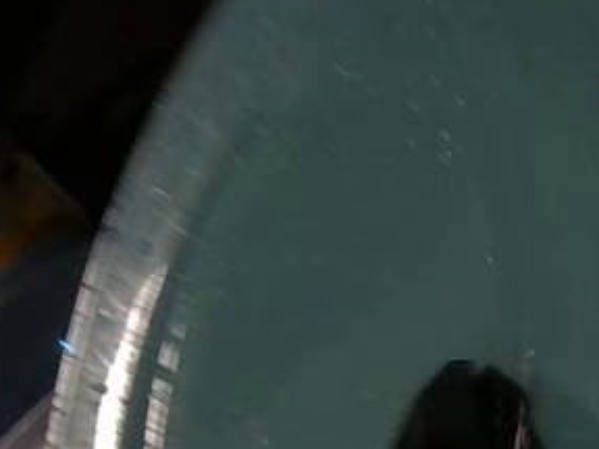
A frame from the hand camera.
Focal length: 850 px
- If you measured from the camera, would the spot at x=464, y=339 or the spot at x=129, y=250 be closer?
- The spot at x=464, y=339
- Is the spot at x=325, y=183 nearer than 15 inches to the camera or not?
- Yes
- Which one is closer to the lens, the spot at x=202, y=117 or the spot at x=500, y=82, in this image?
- The spot at x=500, y=82
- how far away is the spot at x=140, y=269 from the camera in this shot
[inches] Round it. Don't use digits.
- Nine inches
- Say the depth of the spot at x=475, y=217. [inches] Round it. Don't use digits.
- Five inches
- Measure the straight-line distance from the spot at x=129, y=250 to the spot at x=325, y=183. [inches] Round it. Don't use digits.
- Three inches
